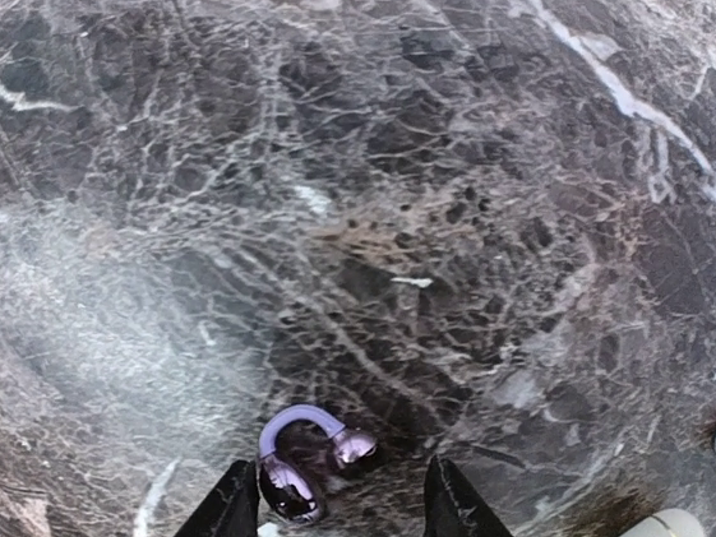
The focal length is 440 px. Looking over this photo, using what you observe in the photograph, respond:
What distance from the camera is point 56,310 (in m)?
0.095

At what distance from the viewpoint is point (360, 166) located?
3.83 inches

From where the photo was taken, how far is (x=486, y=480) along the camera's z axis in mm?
105

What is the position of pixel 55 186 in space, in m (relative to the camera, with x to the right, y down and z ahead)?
(-0.078, -0.021, 0.093)

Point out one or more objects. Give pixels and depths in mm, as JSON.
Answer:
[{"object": "lavender earbud", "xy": [289, 487], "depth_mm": 91}]

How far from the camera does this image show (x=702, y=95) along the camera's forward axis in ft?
0.331

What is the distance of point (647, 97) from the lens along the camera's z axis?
0.100 meters

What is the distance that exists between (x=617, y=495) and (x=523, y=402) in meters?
0.053

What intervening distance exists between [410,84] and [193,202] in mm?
58

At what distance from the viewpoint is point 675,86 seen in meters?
0.100

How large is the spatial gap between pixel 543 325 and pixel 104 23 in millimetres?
140

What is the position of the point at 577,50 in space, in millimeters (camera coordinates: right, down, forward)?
(60, -58, 98)

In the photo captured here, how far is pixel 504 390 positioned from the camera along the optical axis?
0.103 metres

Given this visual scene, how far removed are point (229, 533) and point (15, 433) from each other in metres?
0.084

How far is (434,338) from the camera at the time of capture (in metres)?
0.101
